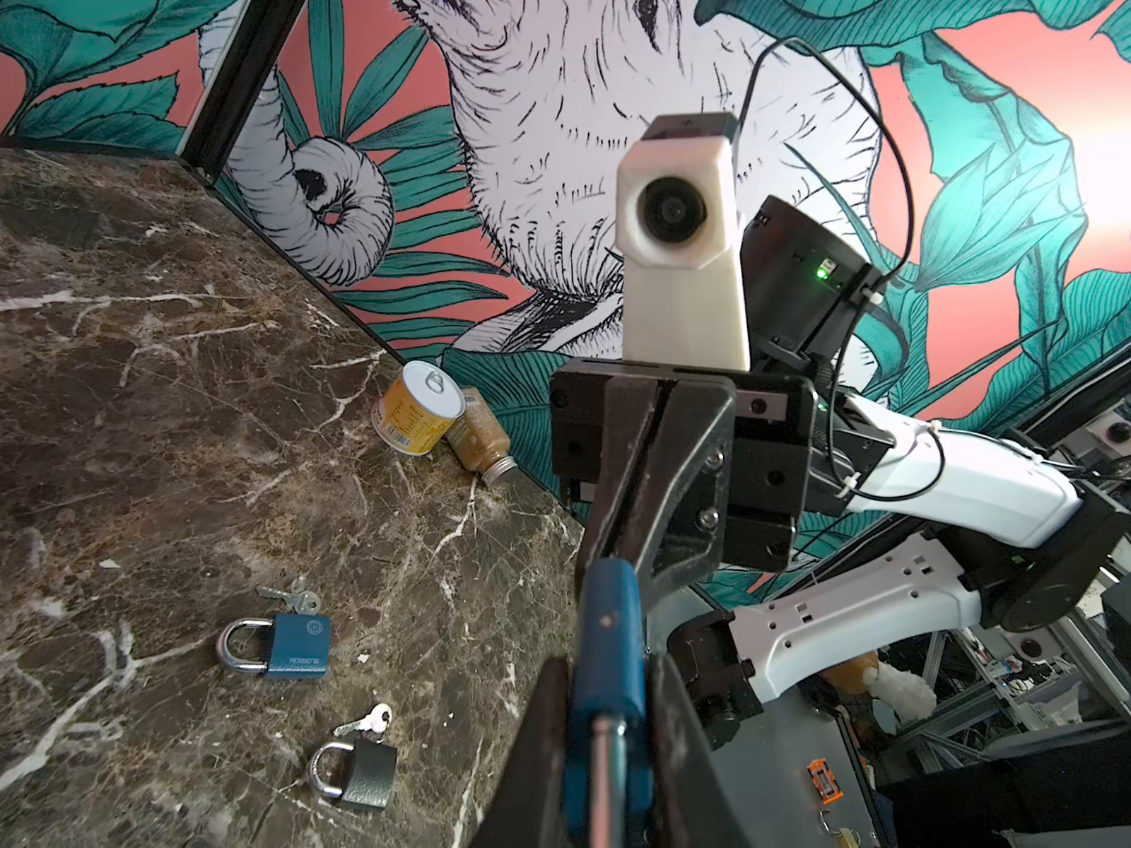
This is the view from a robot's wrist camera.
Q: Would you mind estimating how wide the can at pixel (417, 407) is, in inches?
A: Around 2.8 inches across.
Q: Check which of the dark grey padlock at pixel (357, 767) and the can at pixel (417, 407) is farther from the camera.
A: the can
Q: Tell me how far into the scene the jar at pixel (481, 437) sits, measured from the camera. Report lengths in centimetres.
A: Around 55.0 centimetres.
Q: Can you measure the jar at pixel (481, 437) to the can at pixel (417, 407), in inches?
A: Roughly 3.5 inches.
